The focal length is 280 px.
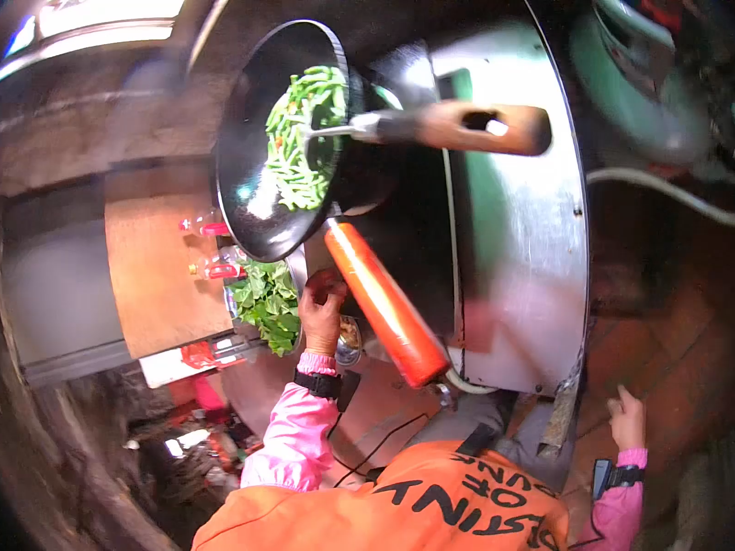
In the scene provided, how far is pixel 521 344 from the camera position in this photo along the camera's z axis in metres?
0.391

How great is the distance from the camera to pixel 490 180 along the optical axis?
38.4 cm

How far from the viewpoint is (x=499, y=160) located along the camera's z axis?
14.48 inches

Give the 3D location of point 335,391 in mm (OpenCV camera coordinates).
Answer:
(-51, 182, 414)

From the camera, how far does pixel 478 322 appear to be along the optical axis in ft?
1.450

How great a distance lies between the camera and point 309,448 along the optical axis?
1.129ft

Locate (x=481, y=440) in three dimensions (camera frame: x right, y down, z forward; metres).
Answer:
(0.220, 0.322, 0.447)

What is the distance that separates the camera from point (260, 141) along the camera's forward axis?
1.475ft

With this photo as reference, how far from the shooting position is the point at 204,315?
895 millimetres

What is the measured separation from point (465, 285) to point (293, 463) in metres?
0.372

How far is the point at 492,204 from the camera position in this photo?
15.33 inches

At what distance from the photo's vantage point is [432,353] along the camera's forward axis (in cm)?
17.5

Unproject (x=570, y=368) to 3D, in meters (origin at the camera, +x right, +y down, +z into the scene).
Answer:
(0.314, 0.145, 0.337)

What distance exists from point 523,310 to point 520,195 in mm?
172
